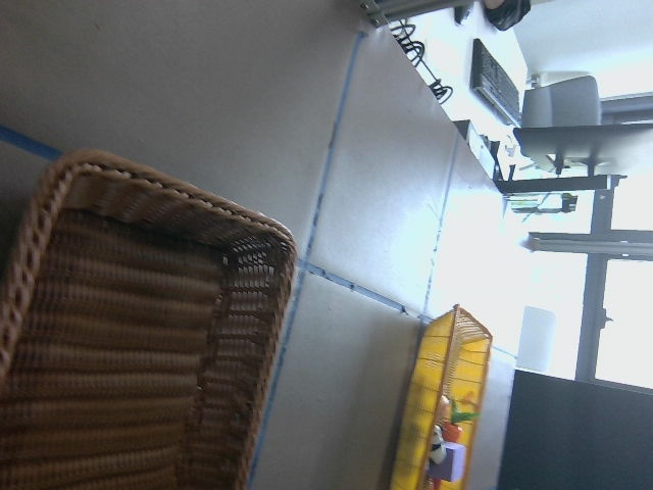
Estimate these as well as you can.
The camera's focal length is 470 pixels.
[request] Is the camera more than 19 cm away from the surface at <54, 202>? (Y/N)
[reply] Y
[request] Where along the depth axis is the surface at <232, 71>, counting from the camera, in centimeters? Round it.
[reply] ~47 cm
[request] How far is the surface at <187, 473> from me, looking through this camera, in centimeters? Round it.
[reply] ~42 cm
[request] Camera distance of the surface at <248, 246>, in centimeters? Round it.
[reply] ~45 cm
